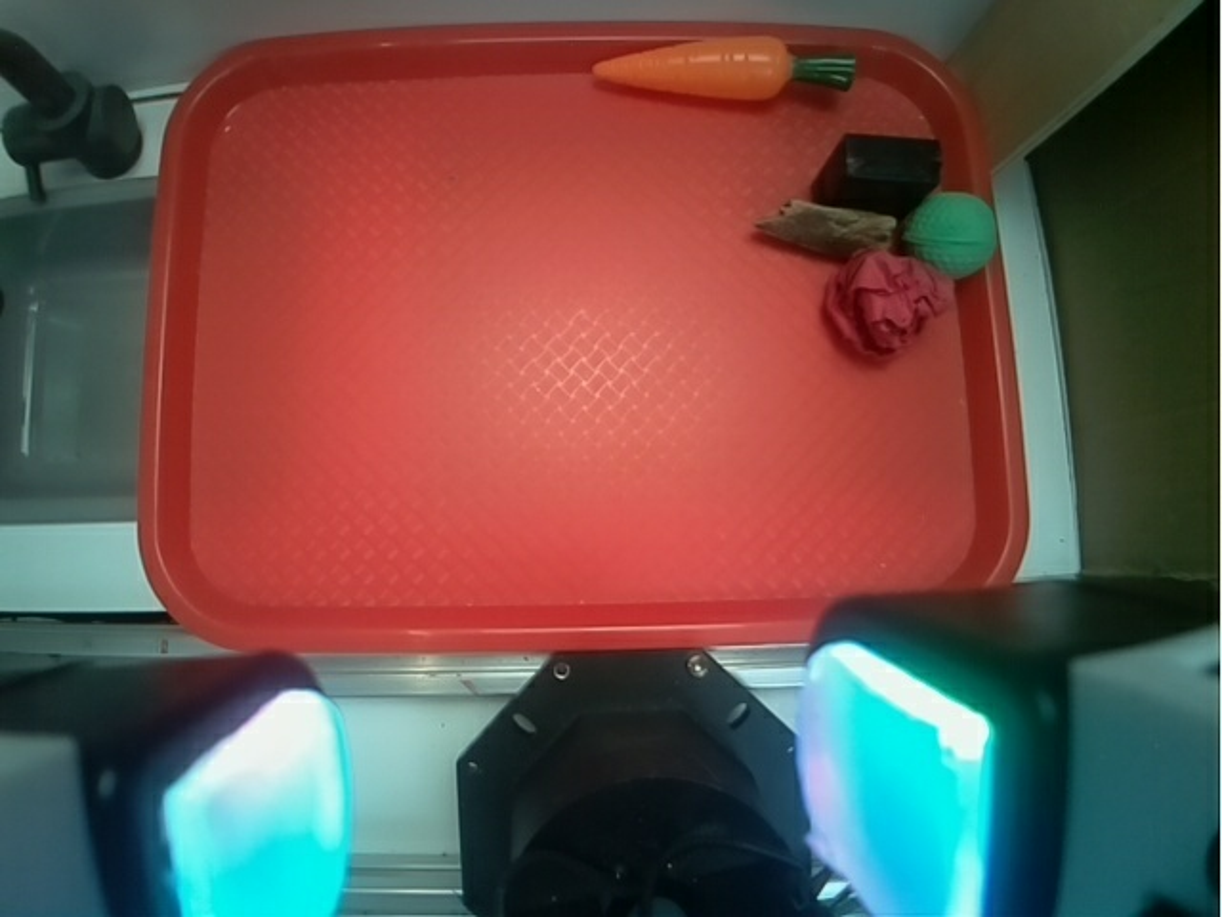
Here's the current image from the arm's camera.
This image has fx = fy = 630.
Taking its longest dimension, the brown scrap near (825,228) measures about 0.067 m.
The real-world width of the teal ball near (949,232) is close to 0.040 m.
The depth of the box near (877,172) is 0.273 m.
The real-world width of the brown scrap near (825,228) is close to 0.022 m.
